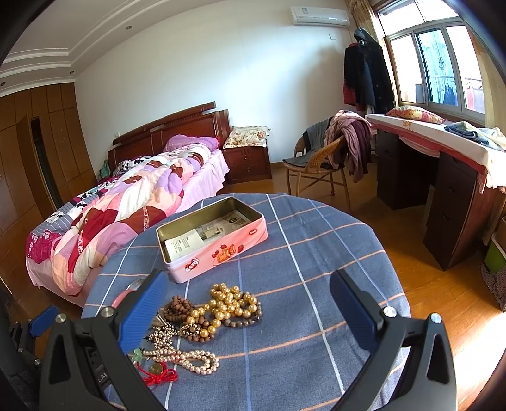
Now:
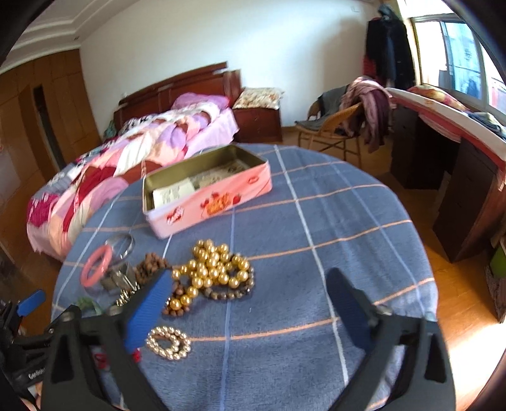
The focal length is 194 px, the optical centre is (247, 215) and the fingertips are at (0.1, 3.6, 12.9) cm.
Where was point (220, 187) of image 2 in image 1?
[227, 240]
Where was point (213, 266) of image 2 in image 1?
[229, 302]
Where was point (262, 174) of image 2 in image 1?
[260, 226]
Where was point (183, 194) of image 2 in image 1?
[193, 244]
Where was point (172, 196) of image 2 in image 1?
[182, 245]
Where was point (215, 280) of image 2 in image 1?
[232, 313]
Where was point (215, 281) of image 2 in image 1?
[232, 313]
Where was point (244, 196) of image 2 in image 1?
[246, 245]
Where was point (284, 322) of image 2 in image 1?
[286, 338]
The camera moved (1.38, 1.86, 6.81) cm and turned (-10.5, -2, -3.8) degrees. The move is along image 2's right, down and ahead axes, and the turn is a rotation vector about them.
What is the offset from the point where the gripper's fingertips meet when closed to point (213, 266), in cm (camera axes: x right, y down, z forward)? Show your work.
Same point in image 1: (229, 302)
Lens distortion: small
Corrected for the turn = (229, 302) rotated by (10.5, 2, 3.8) degrees = (232, 261)
Shift in x = 232 − 213 = 19 px
Pixels from centre = 232 − 247 = -15 px
Depth = (focal length × move right − pixels from centre × move ahead) ÷ shift = (194 × 1.38 − (-15) × 6.81) ÷ 19 = (267.72 − (-102.15)) ÷ 19 = 369.87 ÷ 19 = 19.5 cm
Right of the camera = (x − centre x) × depth ÷ focal length = (213 − 247) × 19.5 ÷ 194 = -3.4 cm
Down from the camera = (y − centre y) × depth ÷ focal length = (266 − 215) × 19.5 ÷ 194 = 5.1 cm
From the fingertips = (right, down, depth) − fingertips = (-3.4, 5.1, 19.5) − (0.1, 3.6, 12.9) = (-3.5, 1.5, 6.6) cm
Between the fingers? no
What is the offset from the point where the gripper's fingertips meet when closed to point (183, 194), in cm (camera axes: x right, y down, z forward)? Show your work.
Same point in image 1: (193, 244)
Lens distortion: small
Corrected for the turn = (193, 244) rotated by (10.5, 2, 3.8) degrees = (200, 205)
Shift in x = 200 − 183 = 17 px
Pixels from centre = 200 − 247 = -47 px
Depth = (focal length × move right − pixels from centre × move ahead) ÷ shift = (194 × 1.38 − (-47) × 6.81) ÷ 17 = (267.72 − (-320.07)) ÷ 17 = 587.79 ÷ 17 = 34.6 cm
Right of the camera ≈ -11.8 cm
Down from the camera ≈ -3.9 cm
From the fingertips = (right, down, depth) − fingertips = (-11.8, -3.9, 34.6) − (0.1, 3.6, 12.9) = (-11.9, -7.5, 21.7) cm
Between the fingers? no
